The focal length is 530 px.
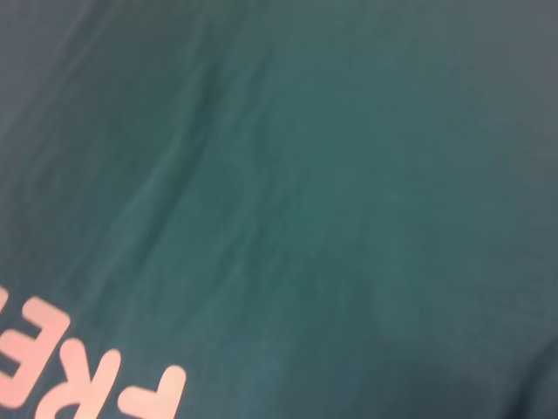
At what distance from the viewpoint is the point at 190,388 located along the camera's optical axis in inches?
10.38

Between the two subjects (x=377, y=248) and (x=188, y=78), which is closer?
(x=377, y=248)

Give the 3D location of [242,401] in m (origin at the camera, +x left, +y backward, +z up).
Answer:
(0.020, -0.258, -0.092)

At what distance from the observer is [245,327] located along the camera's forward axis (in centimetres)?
27.4

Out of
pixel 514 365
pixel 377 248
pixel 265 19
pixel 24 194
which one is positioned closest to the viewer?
pixel 514 365

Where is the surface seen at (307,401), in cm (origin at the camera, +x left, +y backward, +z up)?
(-1.1, -25.5, -9.1)

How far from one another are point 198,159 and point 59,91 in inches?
4.55

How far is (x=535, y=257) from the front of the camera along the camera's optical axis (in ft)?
0.903

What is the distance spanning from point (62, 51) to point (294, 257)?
228 millimetres

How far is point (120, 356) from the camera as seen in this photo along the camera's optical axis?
0.900ft

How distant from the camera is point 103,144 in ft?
1.099

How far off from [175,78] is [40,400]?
0.682ft

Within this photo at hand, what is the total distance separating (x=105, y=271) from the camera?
0.972 feet

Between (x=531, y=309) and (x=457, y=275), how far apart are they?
0.038 metres

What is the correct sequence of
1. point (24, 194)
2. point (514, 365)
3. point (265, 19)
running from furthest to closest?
point (265, 19)
point (24, 194)
point (514, 365)

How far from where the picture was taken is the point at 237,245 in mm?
295

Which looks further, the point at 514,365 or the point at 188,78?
the point at 188,78

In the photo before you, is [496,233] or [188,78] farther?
[188,78]

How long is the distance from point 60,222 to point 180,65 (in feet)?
0.423

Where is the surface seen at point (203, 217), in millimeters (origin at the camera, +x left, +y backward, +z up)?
(47, -305, -3)

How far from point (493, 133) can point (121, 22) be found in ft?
0.867

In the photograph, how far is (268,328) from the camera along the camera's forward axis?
0.272m

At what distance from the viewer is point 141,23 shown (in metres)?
0.379
